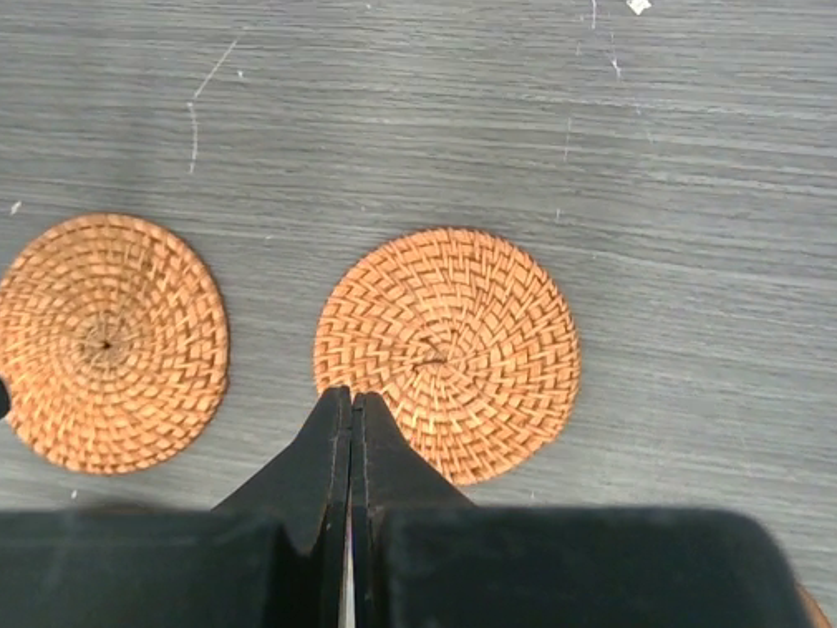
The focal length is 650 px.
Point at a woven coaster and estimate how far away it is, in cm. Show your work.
Location: (106, 327)
Edge pixels: (107, 214), (107, 473)
Apparent size = 473 - 214 = 259 px
Real size ~ 10.5 cm
Distance from the camera = focal length * real size / apparent size = 650 * 10.5 / 259 = 26.4 cm
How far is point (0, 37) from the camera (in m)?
0.27
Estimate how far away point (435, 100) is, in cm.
24.8
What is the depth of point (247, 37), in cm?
25.9
